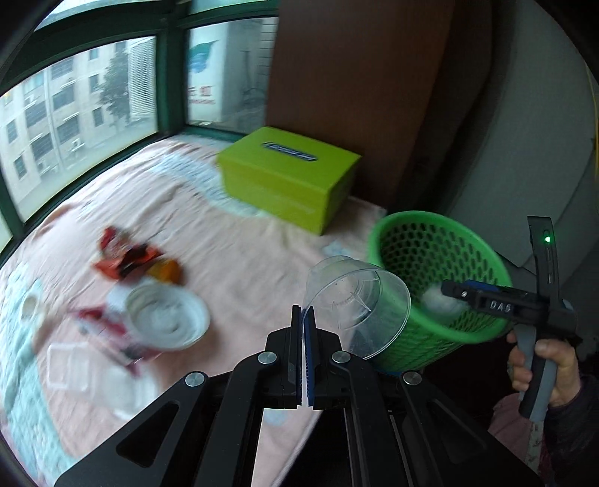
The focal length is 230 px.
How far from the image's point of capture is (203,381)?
0.06 metres

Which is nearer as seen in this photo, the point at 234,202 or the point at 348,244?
the point at 348,244

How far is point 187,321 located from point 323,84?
428 mm

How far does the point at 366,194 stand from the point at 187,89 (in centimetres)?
71.6

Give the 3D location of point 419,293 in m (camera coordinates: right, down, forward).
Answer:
(0.290, 0.092, 0.495)

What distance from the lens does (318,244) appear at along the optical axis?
1.157ft

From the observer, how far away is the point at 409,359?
1.049 ft

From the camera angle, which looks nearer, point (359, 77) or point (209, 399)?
point (209, 399)

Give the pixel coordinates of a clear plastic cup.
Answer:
(356, 304)

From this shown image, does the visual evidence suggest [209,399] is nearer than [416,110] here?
Yes

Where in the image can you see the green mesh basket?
(419,240)

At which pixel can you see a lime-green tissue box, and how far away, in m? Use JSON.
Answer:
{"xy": [288, 174], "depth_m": 0.316}

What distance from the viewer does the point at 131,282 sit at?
0.23 metres

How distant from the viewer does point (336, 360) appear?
7.6 cm

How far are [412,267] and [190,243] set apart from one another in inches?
17.49

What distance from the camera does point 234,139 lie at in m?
0.62

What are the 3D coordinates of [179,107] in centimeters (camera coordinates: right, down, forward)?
(-42.0, -52.0, 61.0)

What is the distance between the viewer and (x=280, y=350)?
0.284ft

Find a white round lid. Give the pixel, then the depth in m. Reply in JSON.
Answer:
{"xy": [169, 322], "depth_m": 0.217}

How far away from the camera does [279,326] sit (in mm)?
254

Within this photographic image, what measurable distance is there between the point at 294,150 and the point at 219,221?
6.81 inches
